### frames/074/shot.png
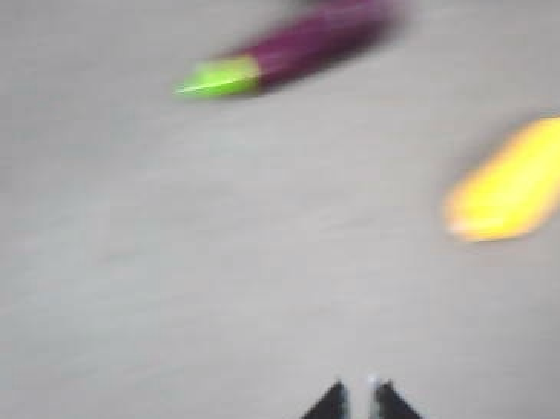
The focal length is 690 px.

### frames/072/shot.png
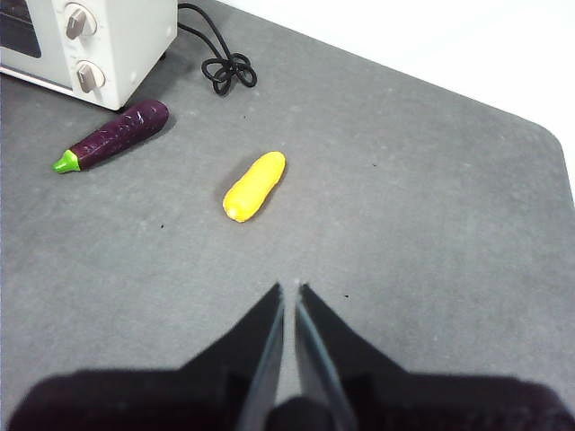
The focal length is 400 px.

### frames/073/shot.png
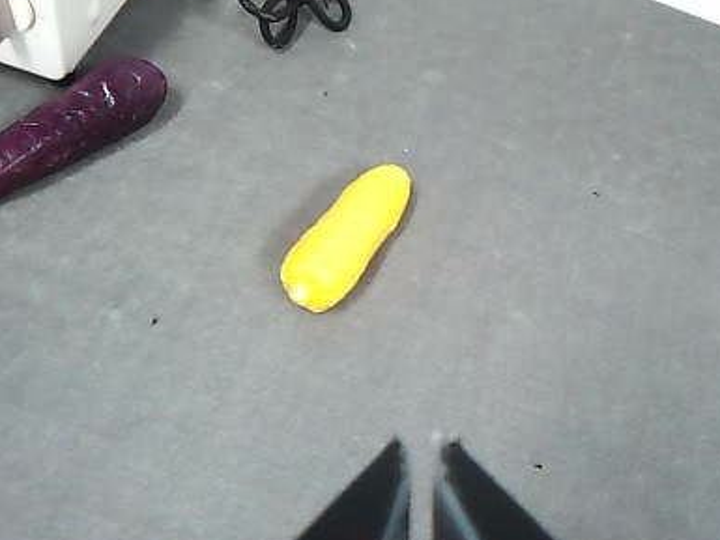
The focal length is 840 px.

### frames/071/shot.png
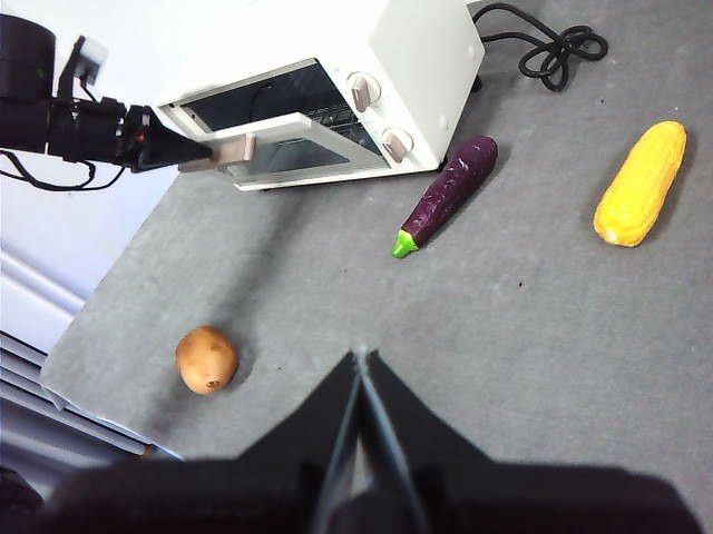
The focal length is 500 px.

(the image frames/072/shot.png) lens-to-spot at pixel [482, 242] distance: 24.3 inches
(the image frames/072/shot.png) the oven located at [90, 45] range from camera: 18.5 inches
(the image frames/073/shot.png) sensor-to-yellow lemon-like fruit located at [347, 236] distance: 20.7 inches
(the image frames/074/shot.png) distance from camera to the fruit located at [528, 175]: 18.2 inches
